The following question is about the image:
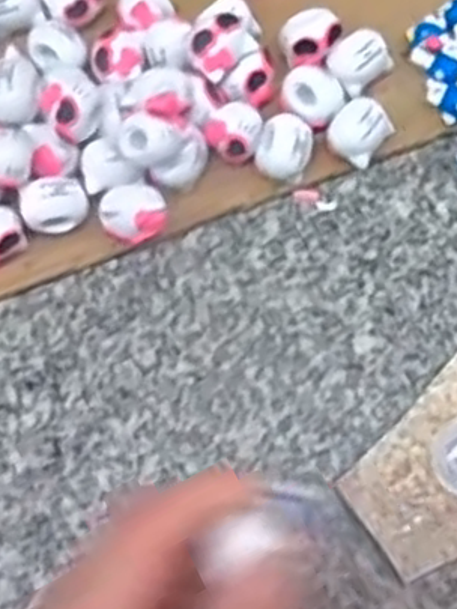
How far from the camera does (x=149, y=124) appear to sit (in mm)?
351

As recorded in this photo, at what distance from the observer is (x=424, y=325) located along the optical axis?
1.225 ft

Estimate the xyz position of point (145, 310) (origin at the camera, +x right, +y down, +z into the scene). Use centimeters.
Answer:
(-3.3, 0.2, 37.7)

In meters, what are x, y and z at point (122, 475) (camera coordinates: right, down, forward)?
(-0.039, 0.063, 0.357)

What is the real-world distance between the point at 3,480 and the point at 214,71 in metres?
0.18

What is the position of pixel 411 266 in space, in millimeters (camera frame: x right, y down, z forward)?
(73, -15, 381)

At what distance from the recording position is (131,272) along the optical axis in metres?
0.38

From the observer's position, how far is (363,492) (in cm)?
34.5

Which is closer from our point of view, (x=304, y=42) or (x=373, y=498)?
(x=373, y=498)

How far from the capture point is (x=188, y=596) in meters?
0.25

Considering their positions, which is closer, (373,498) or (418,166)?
(373,498)

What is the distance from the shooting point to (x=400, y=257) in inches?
15.08

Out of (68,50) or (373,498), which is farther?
(68,50)

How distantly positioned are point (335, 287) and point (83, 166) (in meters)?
0.11

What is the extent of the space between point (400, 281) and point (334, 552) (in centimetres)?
10.8

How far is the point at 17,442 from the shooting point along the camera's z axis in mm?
361

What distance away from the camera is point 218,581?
0.26 m

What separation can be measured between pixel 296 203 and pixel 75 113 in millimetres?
98

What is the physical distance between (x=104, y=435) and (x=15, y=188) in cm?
10.2

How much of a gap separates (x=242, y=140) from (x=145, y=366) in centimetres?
9.6

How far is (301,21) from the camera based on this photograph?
0.39 metres
